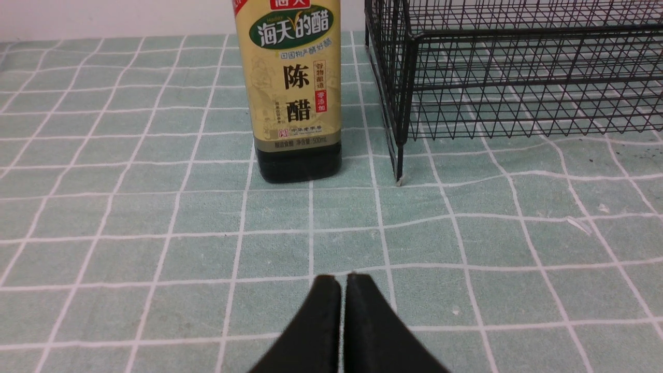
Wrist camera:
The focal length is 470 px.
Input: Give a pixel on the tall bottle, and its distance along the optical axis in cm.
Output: x=295, y=93, 31.7cm
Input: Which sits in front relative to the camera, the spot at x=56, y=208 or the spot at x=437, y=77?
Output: The spot at x=56, y=208
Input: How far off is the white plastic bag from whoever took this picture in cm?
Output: Not in the image
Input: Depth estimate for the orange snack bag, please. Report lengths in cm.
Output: Can't see any orange snack bag
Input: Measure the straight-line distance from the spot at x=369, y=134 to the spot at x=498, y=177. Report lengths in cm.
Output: 11.4cm
